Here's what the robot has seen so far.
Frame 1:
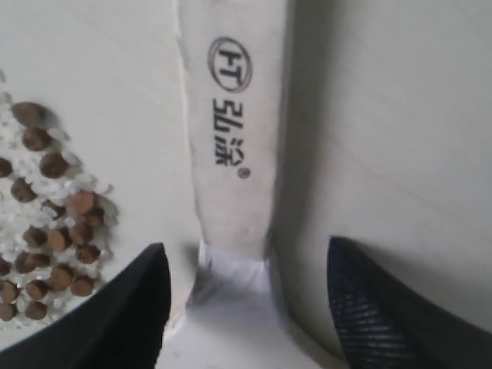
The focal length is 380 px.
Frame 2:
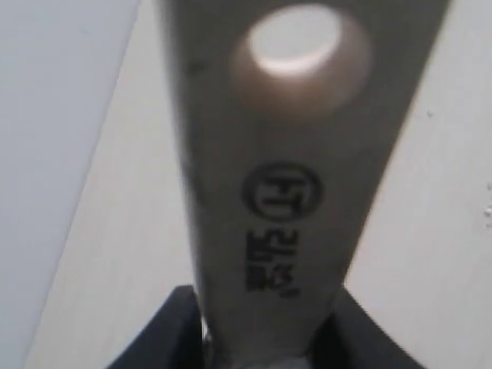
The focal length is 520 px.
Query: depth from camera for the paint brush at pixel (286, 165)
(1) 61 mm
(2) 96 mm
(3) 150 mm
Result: (1)
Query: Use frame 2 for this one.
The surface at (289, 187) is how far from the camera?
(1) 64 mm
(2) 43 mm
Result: (1)
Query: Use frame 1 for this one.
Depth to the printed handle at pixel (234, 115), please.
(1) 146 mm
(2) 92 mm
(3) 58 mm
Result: (2)
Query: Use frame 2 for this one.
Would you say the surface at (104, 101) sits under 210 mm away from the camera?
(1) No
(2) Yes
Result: (1)
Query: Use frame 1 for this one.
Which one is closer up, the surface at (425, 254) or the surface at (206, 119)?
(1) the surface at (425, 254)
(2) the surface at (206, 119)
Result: (2)
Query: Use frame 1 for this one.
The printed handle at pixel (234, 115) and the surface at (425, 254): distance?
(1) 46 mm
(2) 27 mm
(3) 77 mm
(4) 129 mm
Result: (3)
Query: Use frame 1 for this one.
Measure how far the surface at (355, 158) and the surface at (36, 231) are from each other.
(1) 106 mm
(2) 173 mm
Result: (1)
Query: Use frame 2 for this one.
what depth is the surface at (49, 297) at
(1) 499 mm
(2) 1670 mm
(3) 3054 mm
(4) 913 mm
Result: (1)
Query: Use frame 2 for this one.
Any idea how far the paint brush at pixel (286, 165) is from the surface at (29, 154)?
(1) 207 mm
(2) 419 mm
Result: (2)
